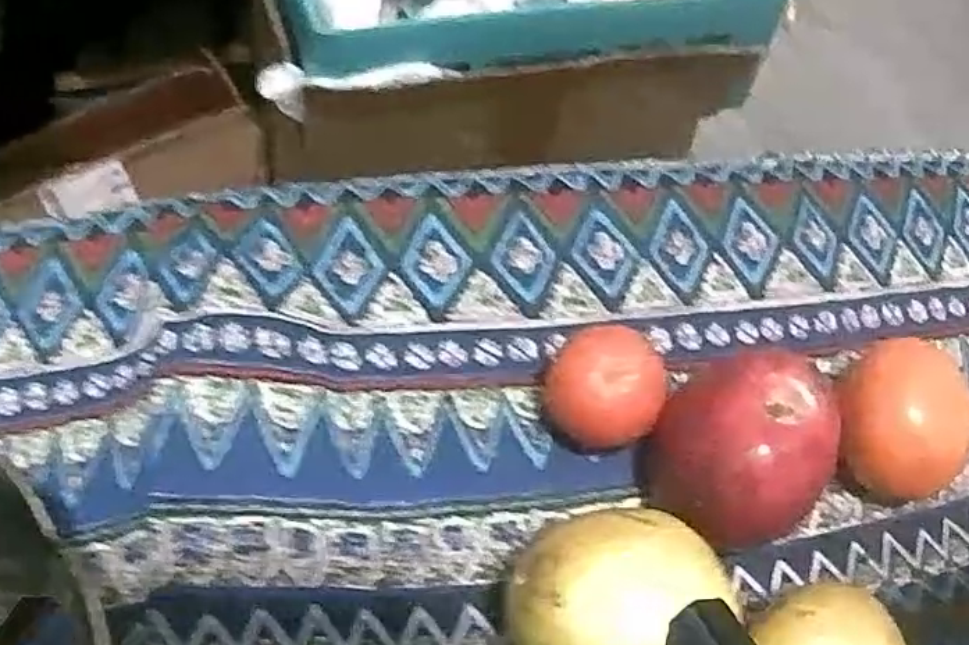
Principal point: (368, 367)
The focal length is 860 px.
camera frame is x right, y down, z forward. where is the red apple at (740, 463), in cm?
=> [12.4, 3.0, 26.4]
